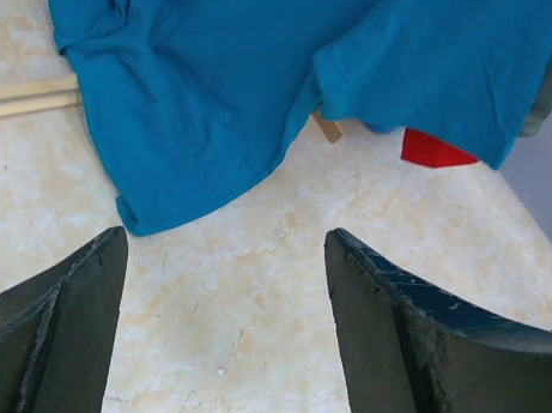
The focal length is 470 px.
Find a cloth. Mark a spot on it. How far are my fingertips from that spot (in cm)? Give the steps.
Where the fingertips would meet: pixel (227, 240), depth: about 14.9 cm
Cloth: pixel (383, 8), depth: about 34.8 cm
Ahead = object depth - fingertip depth = 34.8 - 14.9 = 19.9 cm
Right of the fingertips: about 11.8 cm
Down from the fingertips: about -14.7 cm
Straight-line distance = sqrt(ahead^2 + right^2 + down^2) = sqrt(19.9^2 + 11.8^2 + (-14.7)^2) = 27.4 cm
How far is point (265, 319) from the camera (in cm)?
49.2
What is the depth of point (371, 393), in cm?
10.2
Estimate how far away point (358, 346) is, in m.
0.11
